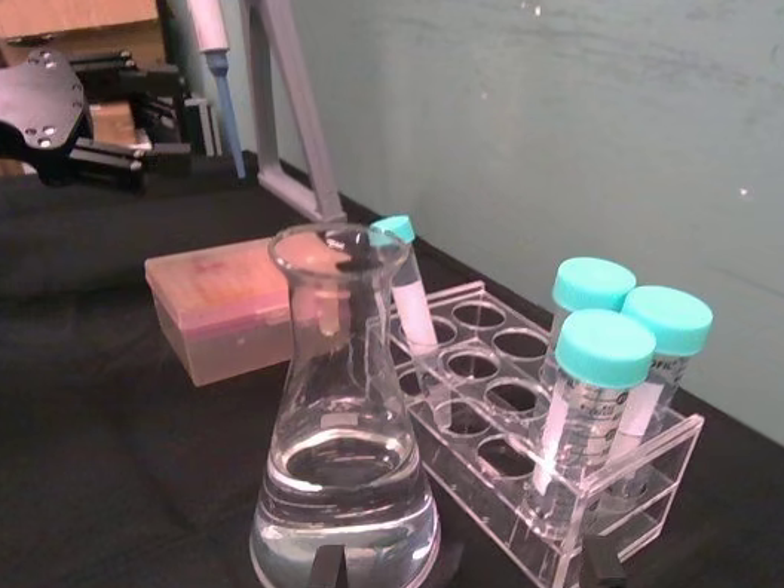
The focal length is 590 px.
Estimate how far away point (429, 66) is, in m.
0.890
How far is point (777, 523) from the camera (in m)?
0.302
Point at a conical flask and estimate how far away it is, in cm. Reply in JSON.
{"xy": [345, 481], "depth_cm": 21.6}
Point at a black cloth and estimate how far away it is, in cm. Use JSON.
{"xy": [113, 474], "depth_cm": 30.0}
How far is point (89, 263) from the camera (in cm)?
49.3
